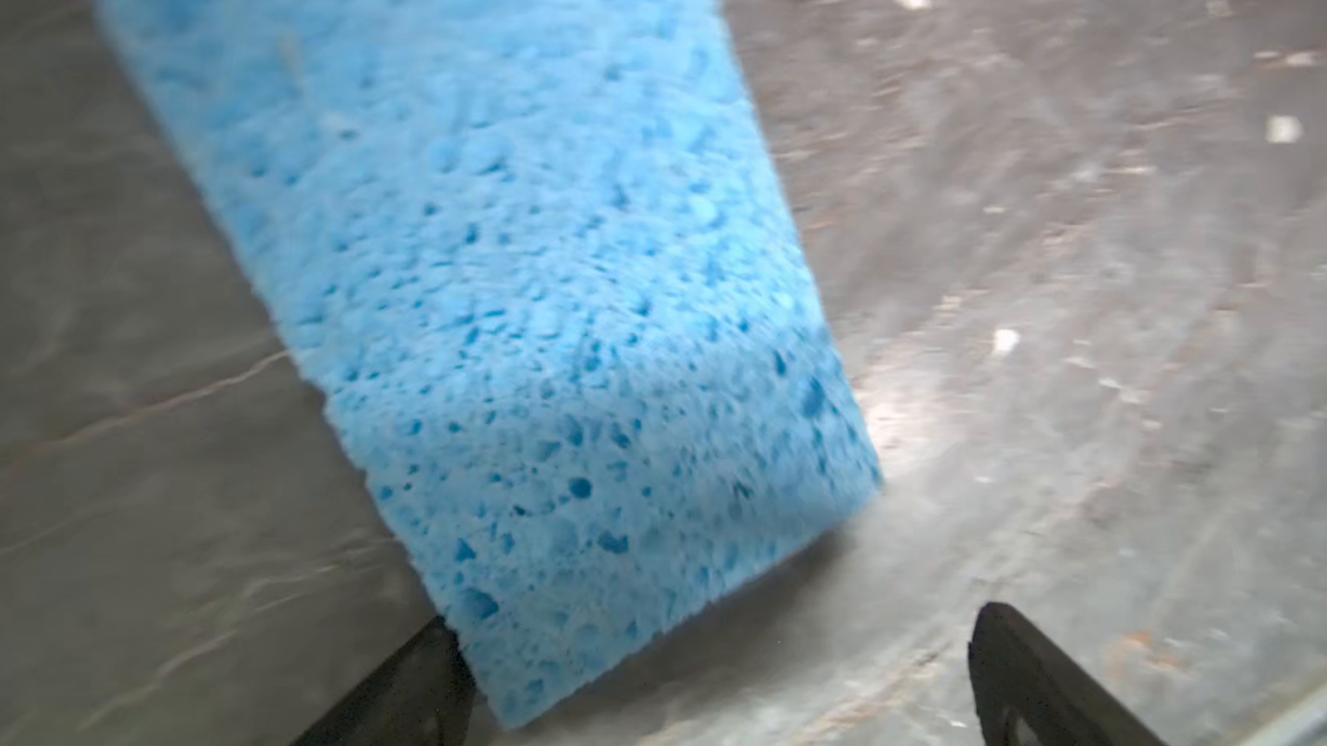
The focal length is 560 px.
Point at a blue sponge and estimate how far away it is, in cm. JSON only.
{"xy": [426, 50], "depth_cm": 8.0}
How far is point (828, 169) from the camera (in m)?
0.110
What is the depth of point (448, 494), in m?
0.088
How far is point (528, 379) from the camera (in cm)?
8.9
